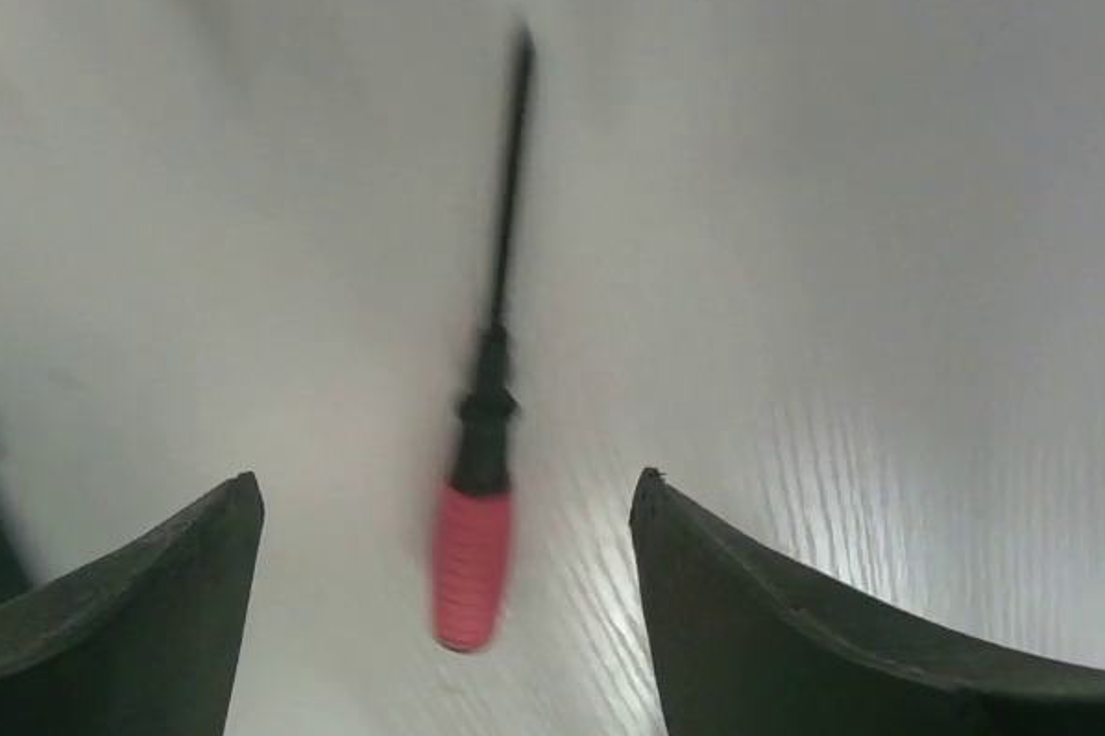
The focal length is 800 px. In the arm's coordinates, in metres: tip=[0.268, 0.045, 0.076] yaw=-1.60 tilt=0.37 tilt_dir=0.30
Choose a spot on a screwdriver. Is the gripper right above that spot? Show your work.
Screwdriver: at (472, 544)
Going straight down, the gripper lands at: (480, 323)
Offset right in the image ~ 0.001 m
Offset up in the image ~ -0.064 m
Image right, in the arm's axes = (cos(yaw), sin(yaw)) = (cos(-1.60), sin(-1.60)) = (-0.029, -1.000)
Image up, in the arm's axes = (-sin(yaw), cos(yaw)) = (1.000, -0.029)
Move = offset right * image right + offset up * image up = 0.001 * (-0.029, -1.000) + (-0.064) * (1.000, -0.029) = (-0.064, 0.001) m
Goal = tip + move = (0.268, 0.045) + (-0.064, 0.001) = (0.204, 0.046) m
Length of the move = sqrt((-0.064)**2 + 0.001**2) = 0.064 m
Lined up (within 0.02 m)? 0.064 >= 0.02, so no
